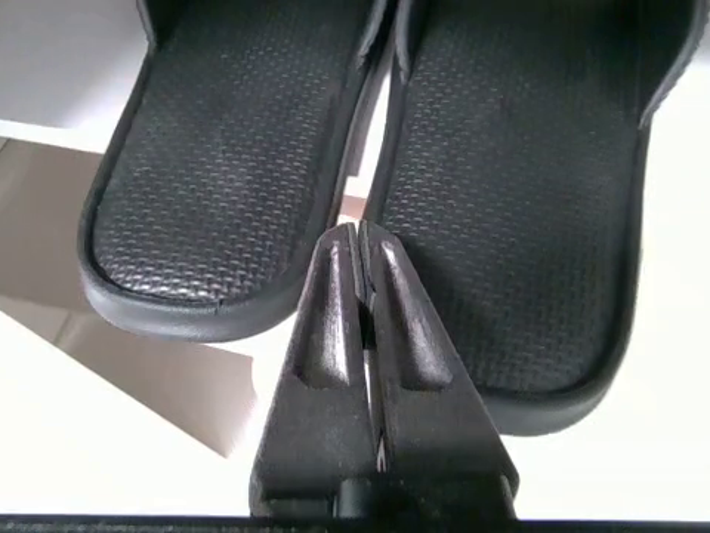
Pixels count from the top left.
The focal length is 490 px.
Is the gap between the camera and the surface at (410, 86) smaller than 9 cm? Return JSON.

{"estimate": false}

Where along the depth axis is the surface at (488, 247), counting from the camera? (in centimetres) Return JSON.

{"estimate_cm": 17.6}

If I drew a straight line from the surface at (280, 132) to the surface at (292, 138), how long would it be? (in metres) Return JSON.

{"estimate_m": 0.007}

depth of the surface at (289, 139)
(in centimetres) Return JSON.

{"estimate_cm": 21.1}

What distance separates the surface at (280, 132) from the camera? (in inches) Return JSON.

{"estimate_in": 8.4}

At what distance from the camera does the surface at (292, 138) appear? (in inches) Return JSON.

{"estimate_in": 8.3}

